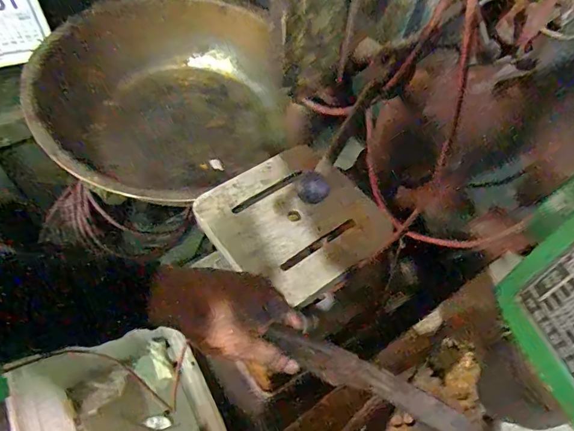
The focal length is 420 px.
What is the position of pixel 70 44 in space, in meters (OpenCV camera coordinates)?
(-0.509, -0.403, 0.993)

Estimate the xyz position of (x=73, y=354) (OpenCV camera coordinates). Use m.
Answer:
(-0.655, 0.427, 1.295)

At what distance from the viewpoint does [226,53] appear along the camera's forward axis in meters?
1.204

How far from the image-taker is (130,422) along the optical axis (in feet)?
4.194

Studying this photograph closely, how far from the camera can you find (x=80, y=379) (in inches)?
50.96

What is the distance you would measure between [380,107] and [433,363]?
47.3 cm

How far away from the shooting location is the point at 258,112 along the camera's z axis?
3.743ft

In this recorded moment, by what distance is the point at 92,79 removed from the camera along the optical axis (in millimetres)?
1090

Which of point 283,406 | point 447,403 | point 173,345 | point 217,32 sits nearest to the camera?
point 447,403

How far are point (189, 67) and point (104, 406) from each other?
1.049 meters

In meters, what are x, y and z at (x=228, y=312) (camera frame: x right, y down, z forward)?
(-0.054, 0.088, 0.381)

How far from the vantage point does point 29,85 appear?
107.2cm

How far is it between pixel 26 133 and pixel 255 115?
64.4 centimetres

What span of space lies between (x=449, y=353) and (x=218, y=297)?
0.225 m

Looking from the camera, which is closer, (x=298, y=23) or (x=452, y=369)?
(x=452, y=369)

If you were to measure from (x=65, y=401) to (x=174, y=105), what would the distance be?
3.070 feet

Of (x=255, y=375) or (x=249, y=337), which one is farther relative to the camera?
(x=255, y=375)

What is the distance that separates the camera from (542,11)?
0.549 metres

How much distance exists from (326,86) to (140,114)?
86.6 centimetres

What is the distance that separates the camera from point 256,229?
70.9cm

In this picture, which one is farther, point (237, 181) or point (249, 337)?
point (237, 181)

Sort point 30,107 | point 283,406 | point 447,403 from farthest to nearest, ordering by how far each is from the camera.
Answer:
point 30,107 > point 283,406 > point 447,403

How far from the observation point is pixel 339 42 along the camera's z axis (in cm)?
43.8
